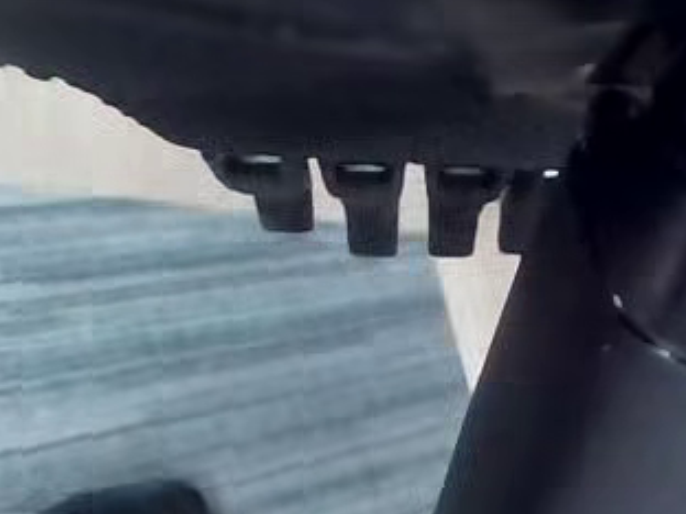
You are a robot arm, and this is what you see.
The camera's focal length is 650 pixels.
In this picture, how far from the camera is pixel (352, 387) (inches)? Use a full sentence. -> From the viewpoint of this photo, pixel (352, 387) is 24.8 in away.
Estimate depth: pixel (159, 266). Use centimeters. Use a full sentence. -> Pixel (159, 266) is at a depth of 62.7 cm.
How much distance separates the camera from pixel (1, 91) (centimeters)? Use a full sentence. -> The range from the camera to pixel (1, 91) is 44.6 cm.
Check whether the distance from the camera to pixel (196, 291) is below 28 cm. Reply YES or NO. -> NO.
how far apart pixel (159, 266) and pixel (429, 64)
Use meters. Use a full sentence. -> The distance separating pixel (159, 266) and pixel (429, 64) is roughly 0.595 m.
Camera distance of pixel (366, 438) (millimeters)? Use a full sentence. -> The camera sees pixel (366, 438) at a depth of 616 mm.
